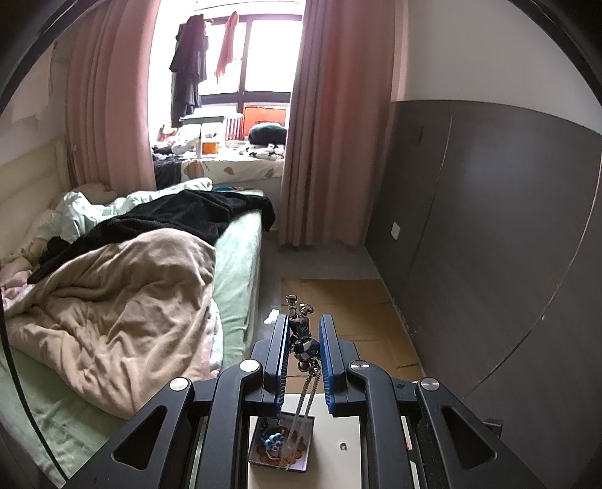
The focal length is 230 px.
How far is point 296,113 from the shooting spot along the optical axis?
3.884 feet

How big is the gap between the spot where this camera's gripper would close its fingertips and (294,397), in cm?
40.2

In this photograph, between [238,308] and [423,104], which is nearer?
[238,308]

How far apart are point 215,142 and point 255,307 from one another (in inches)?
57.40

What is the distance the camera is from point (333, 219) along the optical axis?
5.438ft

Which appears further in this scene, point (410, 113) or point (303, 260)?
point (303, 260)

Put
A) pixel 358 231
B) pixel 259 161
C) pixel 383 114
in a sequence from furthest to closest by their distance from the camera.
1. pixel 358 231
2. pixel 259 161
3. pixel 383 114

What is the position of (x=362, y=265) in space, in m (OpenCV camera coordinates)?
(0.433, 0.027, 1.646)

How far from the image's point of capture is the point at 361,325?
1.179m

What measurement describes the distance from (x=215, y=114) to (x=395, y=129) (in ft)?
4.130

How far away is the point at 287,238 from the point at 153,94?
5.488ft

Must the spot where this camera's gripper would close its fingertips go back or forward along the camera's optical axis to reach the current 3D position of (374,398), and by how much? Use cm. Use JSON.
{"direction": "back", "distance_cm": 6.9}

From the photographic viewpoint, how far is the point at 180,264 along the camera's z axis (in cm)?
57.6

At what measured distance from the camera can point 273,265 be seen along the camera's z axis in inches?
61.58

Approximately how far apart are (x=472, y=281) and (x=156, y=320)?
1.028 meters

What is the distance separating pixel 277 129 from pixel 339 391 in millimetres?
1744

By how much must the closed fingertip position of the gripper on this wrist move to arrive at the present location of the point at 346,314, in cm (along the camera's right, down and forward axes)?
(24.0, 25.7, 111.1)

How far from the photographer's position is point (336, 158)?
138.9 cm

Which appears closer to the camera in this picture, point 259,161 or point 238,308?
point 238,308

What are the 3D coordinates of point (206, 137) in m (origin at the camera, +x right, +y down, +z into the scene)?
(-0.954, -1.234, 1.920)

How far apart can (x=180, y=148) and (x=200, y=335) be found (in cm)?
189.0

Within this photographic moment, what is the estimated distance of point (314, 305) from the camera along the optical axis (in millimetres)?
1285

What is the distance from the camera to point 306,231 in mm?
1658

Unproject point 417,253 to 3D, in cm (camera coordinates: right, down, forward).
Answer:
(59.8, -4.0, 110.3)

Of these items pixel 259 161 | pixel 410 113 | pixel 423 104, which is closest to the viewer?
pixel 423 104

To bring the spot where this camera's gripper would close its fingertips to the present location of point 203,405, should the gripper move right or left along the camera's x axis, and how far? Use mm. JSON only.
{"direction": "left", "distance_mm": 33}

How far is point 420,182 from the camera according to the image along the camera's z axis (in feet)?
3.465
